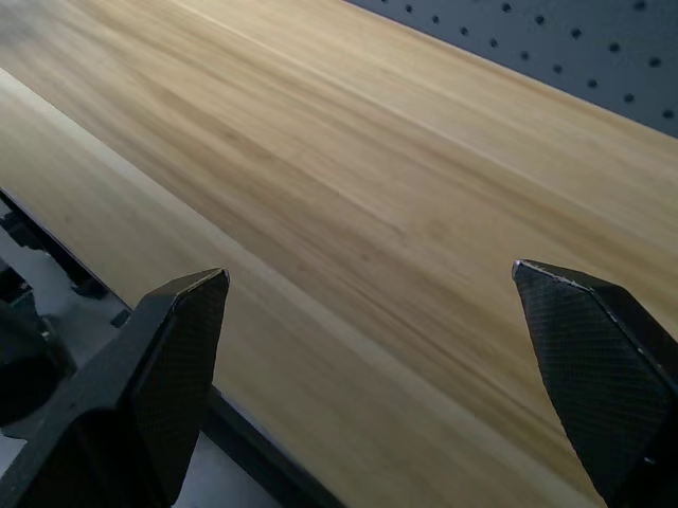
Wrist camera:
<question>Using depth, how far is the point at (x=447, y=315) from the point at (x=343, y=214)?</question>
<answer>About 7 centimeters.</answer>
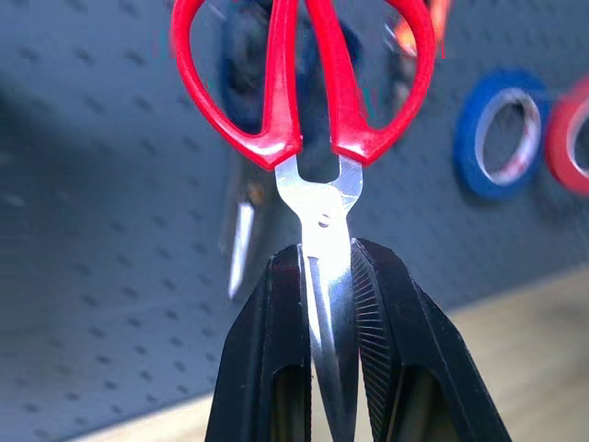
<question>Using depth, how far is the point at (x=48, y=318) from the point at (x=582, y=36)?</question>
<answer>About 50 centimeters.</answer>
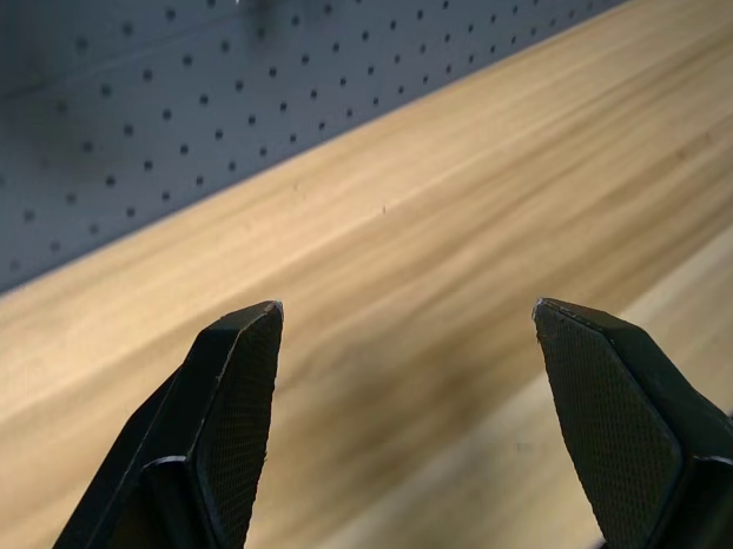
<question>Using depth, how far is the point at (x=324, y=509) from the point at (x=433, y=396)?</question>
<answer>About 6 centimeters.</answer>
